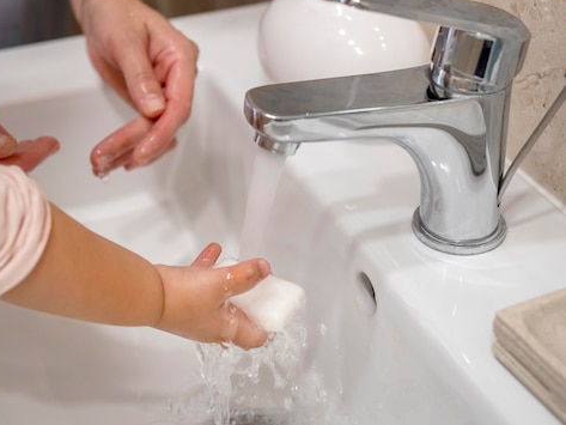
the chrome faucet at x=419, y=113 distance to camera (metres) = 0.885
